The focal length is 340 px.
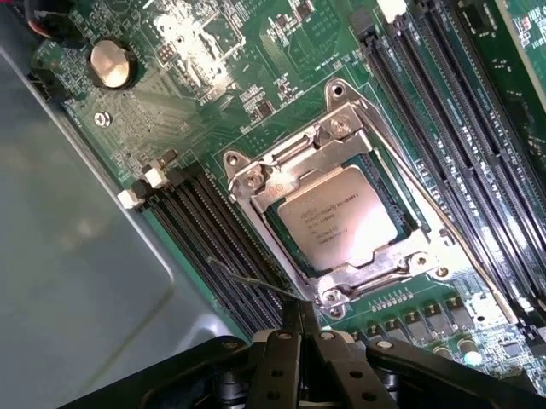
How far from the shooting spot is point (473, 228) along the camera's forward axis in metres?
0.14

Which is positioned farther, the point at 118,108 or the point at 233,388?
the point at 118,108

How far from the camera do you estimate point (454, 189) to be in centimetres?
13.7

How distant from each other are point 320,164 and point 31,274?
0.12 meters

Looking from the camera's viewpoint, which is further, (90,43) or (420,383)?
(90,43)

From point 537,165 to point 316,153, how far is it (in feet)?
0.27

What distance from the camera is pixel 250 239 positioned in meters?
0.17

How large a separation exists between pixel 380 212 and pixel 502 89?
6.2cm

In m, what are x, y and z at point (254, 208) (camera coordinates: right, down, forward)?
(-0.009, 0.000, 0.162)

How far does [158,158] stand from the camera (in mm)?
168

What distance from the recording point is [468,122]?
0.416 ft

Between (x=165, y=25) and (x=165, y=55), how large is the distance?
0.040ft

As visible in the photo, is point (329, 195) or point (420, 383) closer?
point (420, 383)

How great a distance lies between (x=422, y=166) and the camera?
13.8 centimetres

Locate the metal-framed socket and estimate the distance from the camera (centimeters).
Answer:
(256, 175), 15.1 centimeters

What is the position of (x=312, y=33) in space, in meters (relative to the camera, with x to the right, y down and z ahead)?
(0.016, -0.069, 0.132)

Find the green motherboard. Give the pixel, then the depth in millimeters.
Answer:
[171,112], 158 millimeters

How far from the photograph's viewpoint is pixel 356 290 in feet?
0.53

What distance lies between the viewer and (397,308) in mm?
167
